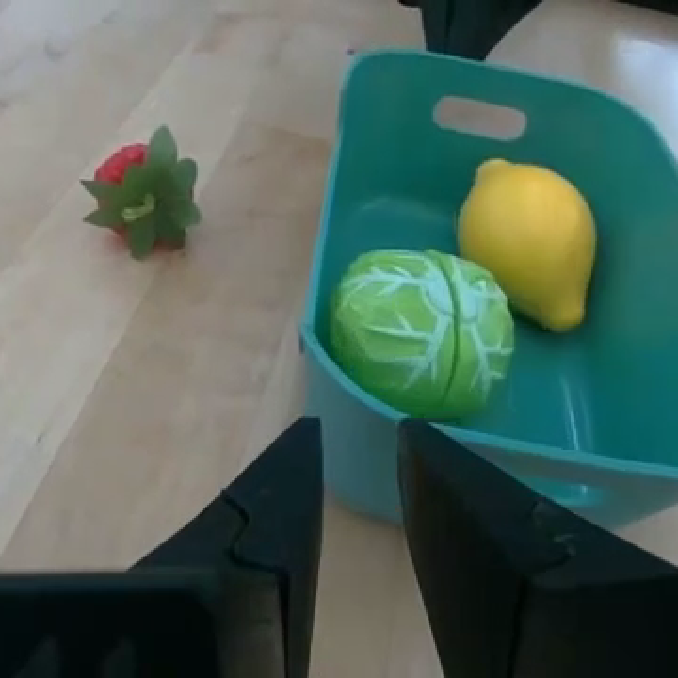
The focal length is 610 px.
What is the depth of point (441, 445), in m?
0.094
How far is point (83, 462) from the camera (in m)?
0.162
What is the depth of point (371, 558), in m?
0.156
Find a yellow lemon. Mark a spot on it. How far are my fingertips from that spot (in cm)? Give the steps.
Where the fingertips would meet: pixel (366, 452), depth ~ 11.0 cm
Yellow lemon: pixel (530, 240), depth ~ 20.0 cm
Ahead = object depth - fingertip depth = 20.0 - 11.0 = 9.0 cm
Right of the fingertips ~ 6.2 cm
Down from the fingertips ~ -5.4 cm
Total distance = sqrt(ahead**2 + right**2 + down**2) = sqrt(9.0**2 + 6.2**2 + (-5.4)**2) = 12.2 cm
